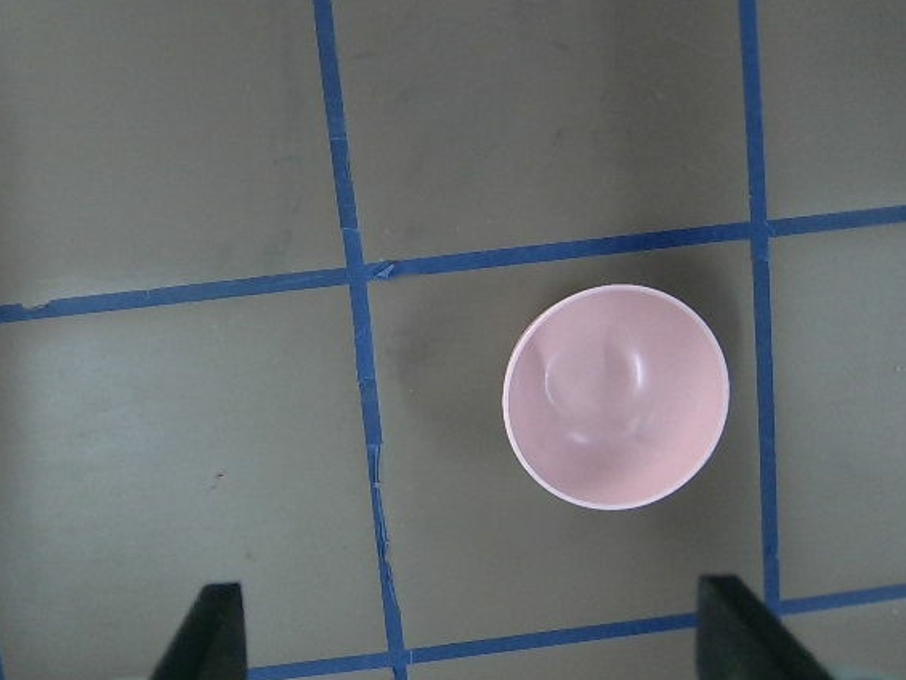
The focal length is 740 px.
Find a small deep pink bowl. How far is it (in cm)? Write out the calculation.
Pixel: (616, 385)
Edge pixels: (503, 413), (727, 381)
Apparent size = √((727 − 503)² + (413 − 381)²) = 226 px
Physical size ≈ 12.5 cm
Distance = focal length × physical size ÷ apparent size = 740 × 12.5 ÷ 226 = 40.9 cm
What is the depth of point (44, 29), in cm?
39.9
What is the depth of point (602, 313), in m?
0.43
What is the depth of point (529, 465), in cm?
41.5
